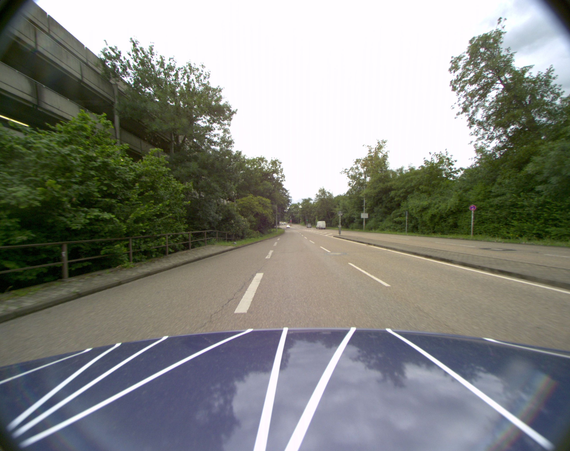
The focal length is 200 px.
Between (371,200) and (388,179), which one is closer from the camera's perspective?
(388,179)

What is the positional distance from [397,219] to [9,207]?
30.5 metres

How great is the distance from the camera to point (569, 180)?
10.7 metres

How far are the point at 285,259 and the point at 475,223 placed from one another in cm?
1692

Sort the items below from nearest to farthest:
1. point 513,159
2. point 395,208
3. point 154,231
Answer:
point 154,231, point 513,159, point 395,208

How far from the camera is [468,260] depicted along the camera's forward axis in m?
7.62

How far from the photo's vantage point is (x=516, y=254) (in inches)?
367

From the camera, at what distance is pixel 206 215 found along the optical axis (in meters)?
15.9

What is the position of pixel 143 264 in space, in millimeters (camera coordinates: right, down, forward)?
(-5539, 1421, 7782)

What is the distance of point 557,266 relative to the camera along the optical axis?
680 cm

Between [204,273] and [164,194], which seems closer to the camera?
[204,273]

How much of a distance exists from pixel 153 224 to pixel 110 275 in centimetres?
362

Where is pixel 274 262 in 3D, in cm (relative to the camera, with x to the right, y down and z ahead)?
(-51, 155, 899)

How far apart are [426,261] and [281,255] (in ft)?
21.8

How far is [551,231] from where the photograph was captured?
11.5 meters

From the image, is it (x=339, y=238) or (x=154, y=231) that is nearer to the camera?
(x=154, y=231)

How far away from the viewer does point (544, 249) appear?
1070 cm

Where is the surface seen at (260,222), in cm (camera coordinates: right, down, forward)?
(-391, -83, 3049)

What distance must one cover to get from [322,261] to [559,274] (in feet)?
21.9

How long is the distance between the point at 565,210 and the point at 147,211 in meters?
21.3

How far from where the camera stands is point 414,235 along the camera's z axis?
72.8 feet

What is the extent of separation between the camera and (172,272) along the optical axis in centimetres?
761

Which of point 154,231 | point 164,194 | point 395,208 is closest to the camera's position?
point 154,231
